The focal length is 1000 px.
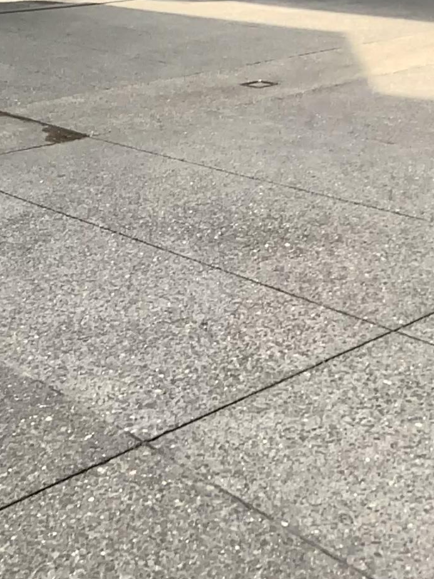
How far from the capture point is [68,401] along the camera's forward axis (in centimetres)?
300

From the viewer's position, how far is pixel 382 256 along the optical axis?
4067mm

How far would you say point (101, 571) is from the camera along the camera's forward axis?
226cm

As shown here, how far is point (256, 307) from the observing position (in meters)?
3.62

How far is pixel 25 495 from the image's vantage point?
254cm

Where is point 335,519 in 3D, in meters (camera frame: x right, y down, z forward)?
(0.28, 0.55, 2.43)

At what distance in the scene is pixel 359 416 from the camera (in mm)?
2884

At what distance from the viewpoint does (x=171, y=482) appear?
2593 mm

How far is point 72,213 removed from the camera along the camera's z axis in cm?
471

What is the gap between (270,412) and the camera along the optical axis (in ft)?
9.60
